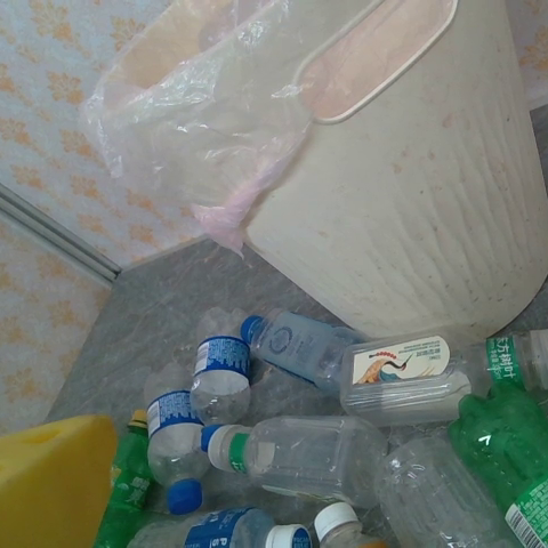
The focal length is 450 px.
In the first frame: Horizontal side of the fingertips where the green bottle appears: right
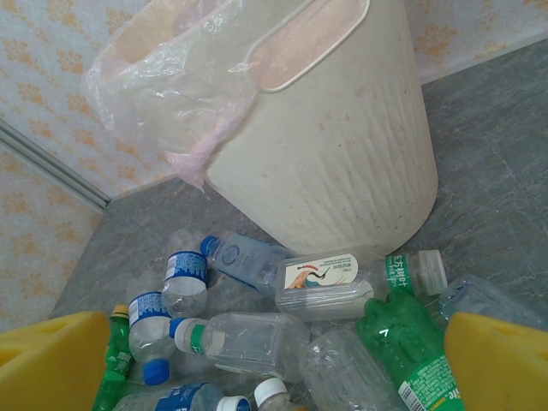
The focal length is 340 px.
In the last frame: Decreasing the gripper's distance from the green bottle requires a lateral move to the right.
